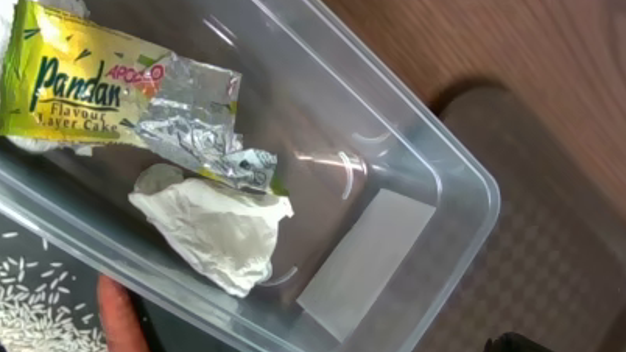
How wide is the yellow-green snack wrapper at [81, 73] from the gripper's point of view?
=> about 2.6 inches
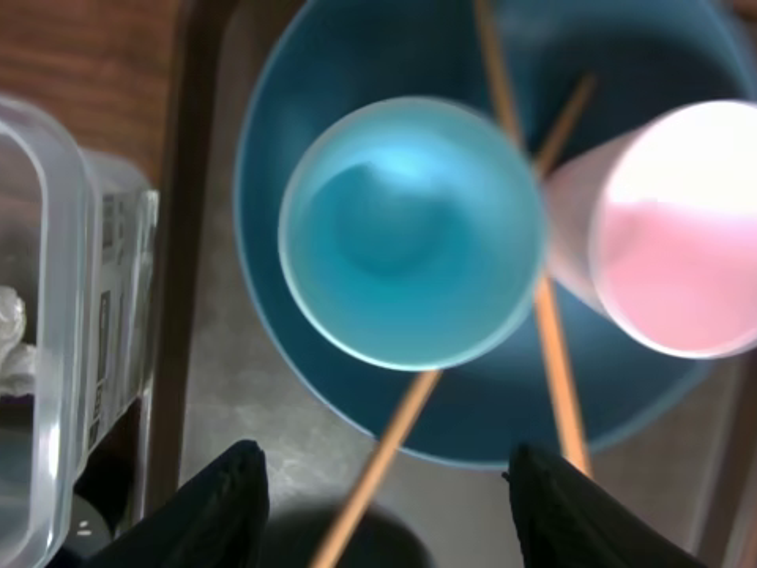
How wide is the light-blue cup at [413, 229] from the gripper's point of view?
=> about 3.0 inches
